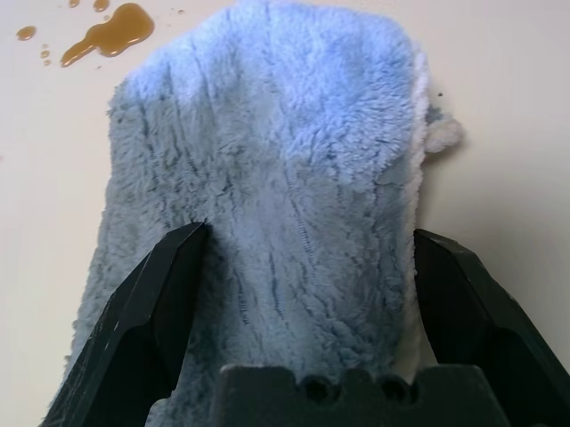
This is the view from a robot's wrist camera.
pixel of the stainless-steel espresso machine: not in this picture
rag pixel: x=268, y=178
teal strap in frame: no
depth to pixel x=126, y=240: 5.0 inches
